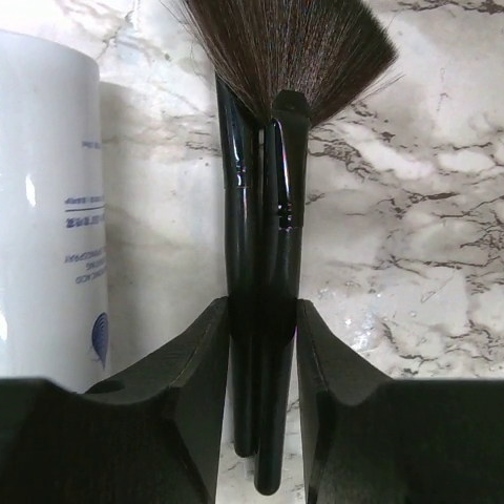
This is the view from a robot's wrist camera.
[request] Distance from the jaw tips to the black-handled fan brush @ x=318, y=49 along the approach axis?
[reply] 60 millimeters from the fingertips.
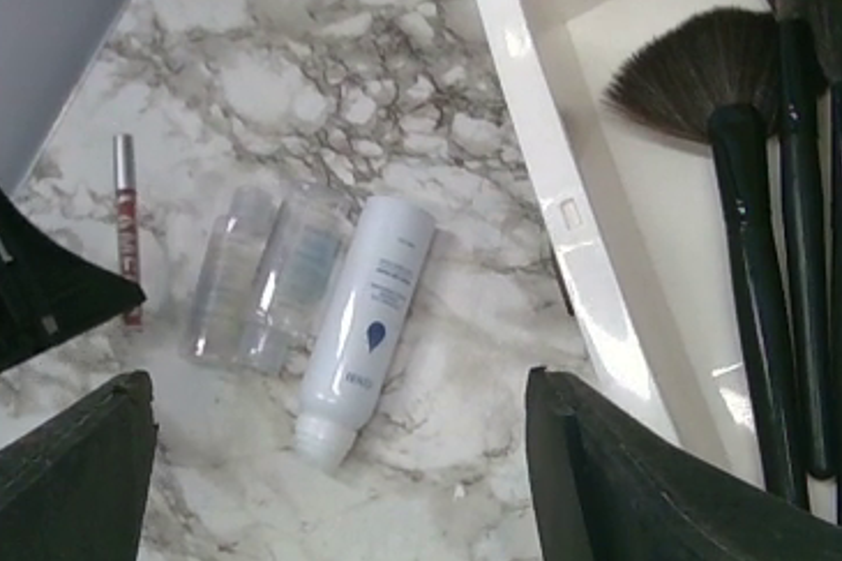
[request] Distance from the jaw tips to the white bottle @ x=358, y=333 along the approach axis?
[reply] 218 millimeters from the fingertips.
